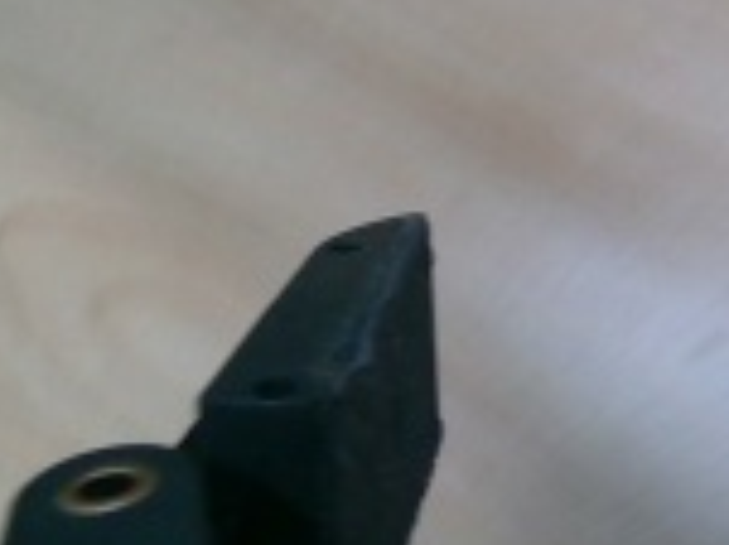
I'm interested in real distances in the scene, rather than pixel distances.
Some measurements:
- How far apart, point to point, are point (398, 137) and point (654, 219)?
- ~3.9 centimeters
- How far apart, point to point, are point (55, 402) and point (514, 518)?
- ~6.0 centimeters
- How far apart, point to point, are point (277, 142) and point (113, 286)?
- ~2.9 centimeters
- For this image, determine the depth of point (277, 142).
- ~15.6 centimeters
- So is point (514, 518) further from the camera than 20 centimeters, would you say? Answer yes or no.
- no
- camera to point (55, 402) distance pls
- ~14.4 centimeters
